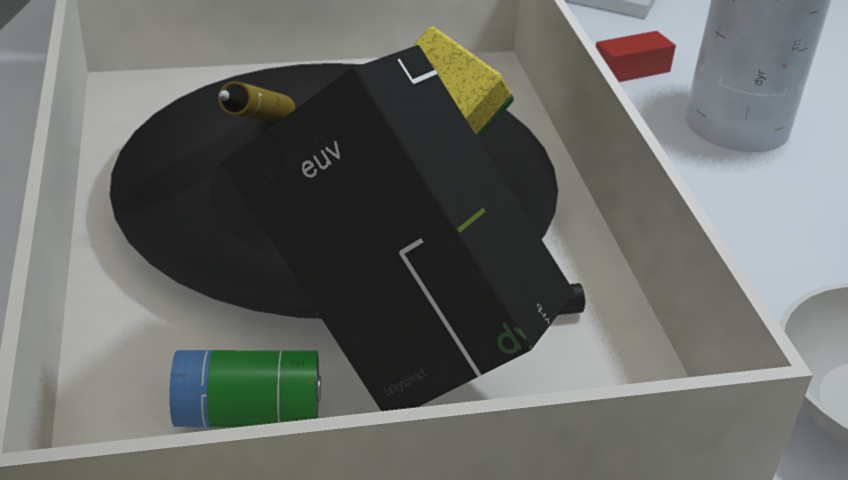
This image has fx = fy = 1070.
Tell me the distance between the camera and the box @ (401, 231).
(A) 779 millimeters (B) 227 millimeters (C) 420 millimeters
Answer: (C)
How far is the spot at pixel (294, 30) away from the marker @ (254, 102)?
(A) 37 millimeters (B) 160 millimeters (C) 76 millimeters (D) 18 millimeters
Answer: (B)
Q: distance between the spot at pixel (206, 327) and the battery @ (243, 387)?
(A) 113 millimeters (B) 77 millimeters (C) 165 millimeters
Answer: (B)
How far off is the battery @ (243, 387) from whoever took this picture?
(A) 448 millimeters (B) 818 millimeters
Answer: (A)
